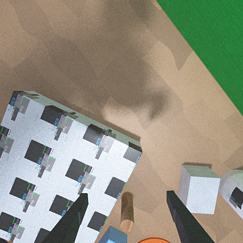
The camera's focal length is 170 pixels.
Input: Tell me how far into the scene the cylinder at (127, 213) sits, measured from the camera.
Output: 27.1 centimetres
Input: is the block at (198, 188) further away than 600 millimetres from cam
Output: no
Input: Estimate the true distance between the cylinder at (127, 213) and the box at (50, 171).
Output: 14.2 centimetres
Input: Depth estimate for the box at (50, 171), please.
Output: 26.3 centimetres
